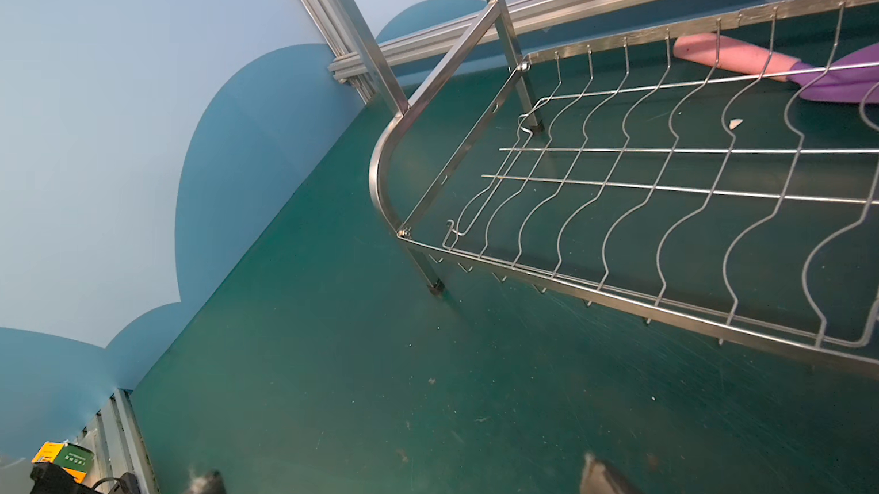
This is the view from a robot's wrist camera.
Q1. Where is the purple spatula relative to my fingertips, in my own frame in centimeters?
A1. 34.0 cm to the right, 7.5 cm up and 24.6 cm forward.

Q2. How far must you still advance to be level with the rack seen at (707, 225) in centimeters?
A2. 21.0 cm.

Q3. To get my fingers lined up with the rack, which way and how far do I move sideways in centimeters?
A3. 23.9 cm to the right.

